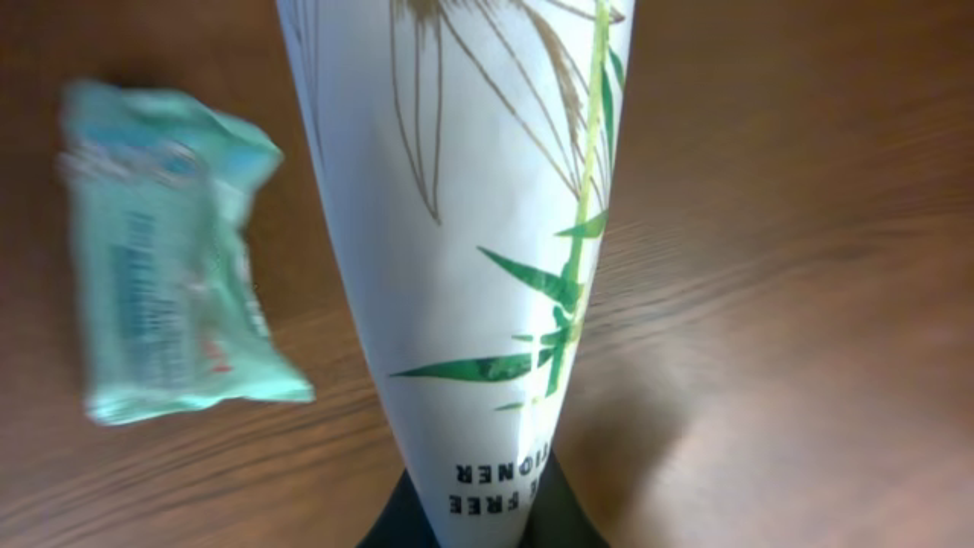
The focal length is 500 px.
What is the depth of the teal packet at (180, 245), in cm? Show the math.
True size ~ 12.2 cm
Opposite edges: (162, 91), (200, 408)
Size in the image = sqrt((200 - 162)**2 + (408 - 91)**2) = 319 px
Distance = focal length * true size / size in the image = 500 * 12.2 / 319 = 19.1 cm
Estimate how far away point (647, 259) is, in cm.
28.9
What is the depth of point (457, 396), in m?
0.065
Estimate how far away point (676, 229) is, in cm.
29.1
